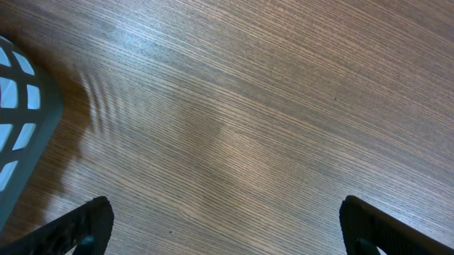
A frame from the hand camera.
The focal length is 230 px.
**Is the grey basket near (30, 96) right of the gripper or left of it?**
left

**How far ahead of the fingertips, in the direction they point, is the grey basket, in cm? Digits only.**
8.5

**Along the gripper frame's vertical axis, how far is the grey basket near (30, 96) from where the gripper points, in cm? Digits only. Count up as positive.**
2.1

